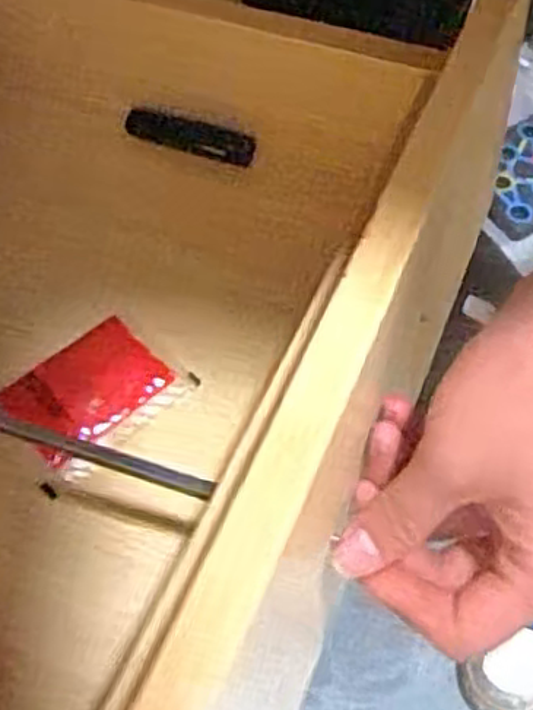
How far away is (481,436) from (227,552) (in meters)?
0.09

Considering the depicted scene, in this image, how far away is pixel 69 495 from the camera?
1.233ft

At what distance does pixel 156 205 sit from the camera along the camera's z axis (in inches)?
19.33

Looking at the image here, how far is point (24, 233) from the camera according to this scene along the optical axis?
1.458 ft

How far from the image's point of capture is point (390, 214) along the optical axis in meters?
0.28

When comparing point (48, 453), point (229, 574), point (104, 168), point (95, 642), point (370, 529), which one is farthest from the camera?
point (104, 168)

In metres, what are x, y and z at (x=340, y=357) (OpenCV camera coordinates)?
(0.022, 0.000, 0.262)

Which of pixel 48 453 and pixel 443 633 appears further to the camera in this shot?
pixel 48 453

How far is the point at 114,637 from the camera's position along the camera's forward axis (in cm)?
34.5

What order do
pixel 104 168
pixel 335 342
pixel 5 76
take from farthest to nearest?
pixel 104 168 → pixel 5 76 → pixel 335 342

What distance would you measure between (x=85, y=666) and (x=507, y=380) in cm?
18.9

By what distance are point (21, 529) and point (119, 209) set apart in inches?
7.26

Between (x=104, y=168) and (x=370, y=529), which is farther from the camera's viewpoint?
(x=104, y=168)

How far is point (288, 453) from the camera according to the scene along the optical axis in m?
0.24

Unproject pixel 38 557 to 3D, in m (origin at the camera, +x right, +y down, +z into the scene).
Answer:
(-0.089, 0.078, 0.365)

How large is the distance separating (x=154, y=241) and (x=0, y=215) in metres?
0.09

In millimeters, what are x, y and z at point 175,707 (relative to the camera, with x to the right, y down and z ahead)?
(-20, 80, 217)

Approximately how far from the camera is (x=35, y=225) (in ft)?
1.47

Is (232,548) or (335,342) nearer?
(232,548)

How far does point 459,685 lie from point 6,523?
0.64 metres

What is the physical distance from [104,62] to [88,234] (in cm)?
9.3

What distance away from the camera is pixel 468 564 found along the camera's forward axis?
301mm

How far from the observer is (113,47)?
1.534 ft
